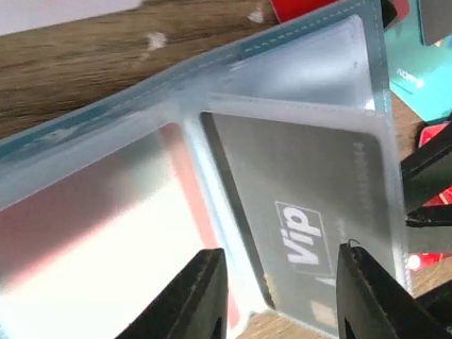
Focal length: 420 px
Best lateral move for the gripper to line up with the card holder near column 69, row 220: left.
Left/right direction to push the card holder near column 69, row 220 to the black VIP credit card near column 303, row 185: right.
